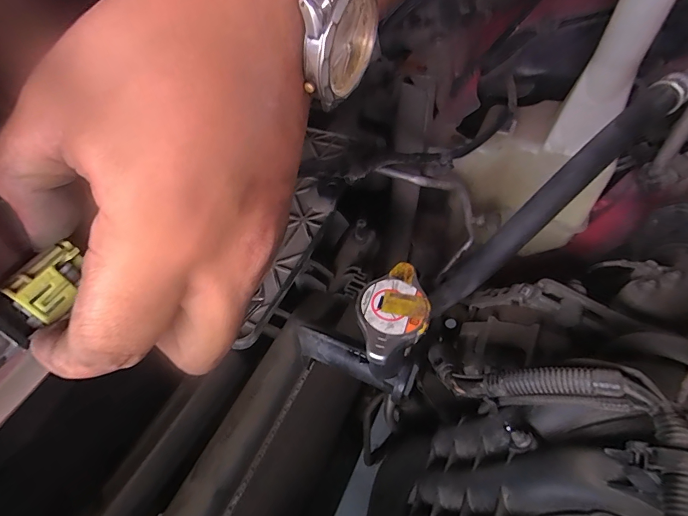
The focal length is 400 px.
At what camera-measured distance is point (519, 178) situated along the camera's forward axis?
18.39 inches

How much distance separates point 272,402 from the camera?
0.946 feet

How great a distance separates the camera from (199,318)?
119 millimetres

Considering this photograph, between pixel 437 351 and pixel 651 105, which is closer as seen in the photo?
pixel 651 105

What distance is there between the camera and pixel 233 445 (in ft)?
0.864

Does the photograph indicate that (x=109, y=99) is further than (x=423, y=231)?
No

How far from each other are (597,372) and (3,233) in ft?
1.105

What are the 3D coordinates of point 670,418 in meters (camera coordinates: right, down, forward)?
(0.188, 0.094, 0.245)

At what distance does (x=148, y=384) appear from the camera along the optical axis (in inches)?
18.74

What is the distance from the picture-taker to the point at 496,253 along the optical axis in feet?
1.025

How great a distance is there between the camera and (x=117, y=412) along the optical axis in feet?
1.466

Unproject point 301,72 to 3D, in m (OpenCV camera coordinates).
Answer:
(-0.014, -0.061, 0.129)

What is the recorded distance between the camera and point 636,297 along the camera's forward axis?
15.93 inches

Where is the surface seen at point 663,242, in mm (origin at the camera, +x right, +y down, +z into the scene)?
(340, -16, 451)

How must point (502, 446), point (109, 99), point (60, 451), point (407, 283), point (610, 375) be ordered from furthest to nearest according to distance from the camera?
point (60, 451) → point (502, 446) → point (610, 375) → point (407, 283) → point (109, 99)

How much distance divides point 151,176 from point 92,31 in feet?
0.146

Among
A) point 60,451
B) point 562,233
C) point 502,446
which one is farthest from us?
point 562,233

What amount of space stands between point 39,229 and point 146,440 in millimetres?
190

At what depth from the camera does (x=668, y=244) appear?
44.4cm

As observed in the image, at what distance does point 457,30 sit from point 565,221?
243 mm

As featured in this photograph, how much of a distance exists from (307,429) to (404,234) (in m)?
0.418

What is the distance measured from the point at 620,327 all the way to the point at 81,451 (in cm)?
55.5

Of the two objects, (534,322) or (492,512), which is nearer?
(492,512)
